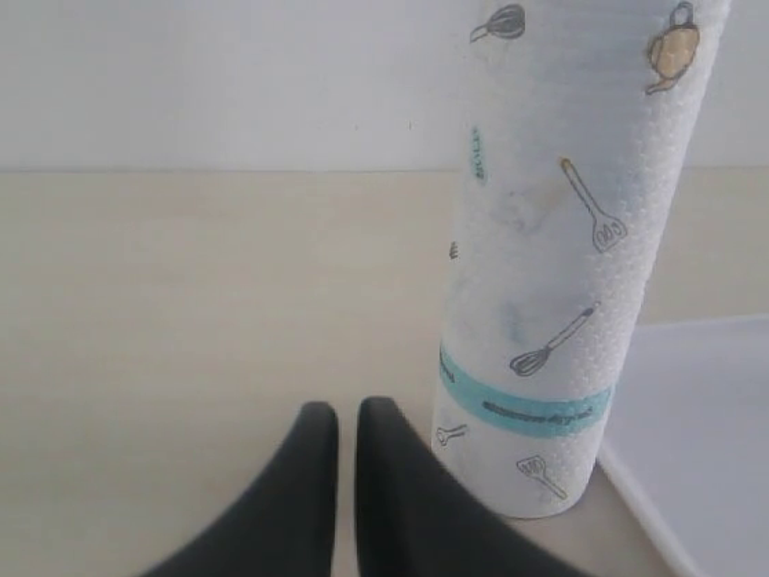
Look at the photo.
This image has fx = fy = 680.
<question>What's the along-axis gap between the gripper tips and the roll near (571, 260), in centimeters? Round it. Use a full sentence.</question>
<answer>Counting only the direction the gripper points, the roll near (571, 260) is ahead of the jaw tips by 14cm.</answer>
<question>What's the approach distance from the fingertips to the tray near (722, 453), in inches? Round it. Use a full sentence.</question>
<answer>Moving straight along its axis, the tool tip reaches the level of the tray near (722, 453) after 8in.</answer>
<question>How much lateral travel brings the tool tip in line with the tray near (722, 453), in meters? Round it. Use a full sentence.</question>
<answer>To line the gripper up with the tray near (722, 453), it needs to move 0.20m to the right.</answer>
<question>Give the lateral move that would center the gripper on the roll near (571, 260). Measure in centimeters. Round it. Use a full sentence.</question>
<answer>The TCP must translate sideways to align with the roll near (571, 260), by 8cm to the right.</answer>
